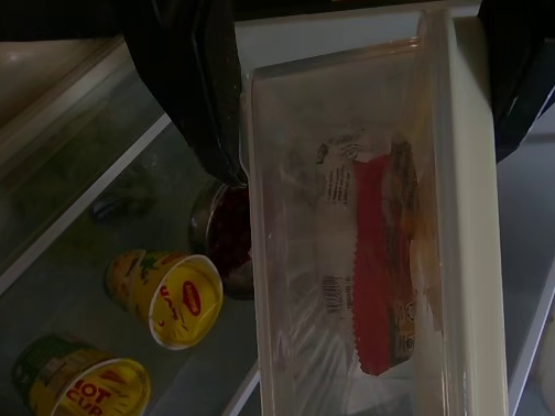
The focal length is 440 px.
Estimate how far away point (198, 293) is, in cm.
46.7
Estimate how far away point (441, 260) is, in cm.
7.9
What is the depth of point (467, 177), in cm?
7.7
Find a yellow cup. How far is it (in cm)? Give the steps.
Location: (171, 291)
Endpoints: (132, 251), (210, 327)
Size in pixels = √((210 − 132)² + (327 − 251)²) = 109 px
Real size ≈ 12.0 cm
Distance from the camera = focal length × real size ÷ size in pixels = 440 × 12.0 ÷ 109 = 48.4 cm
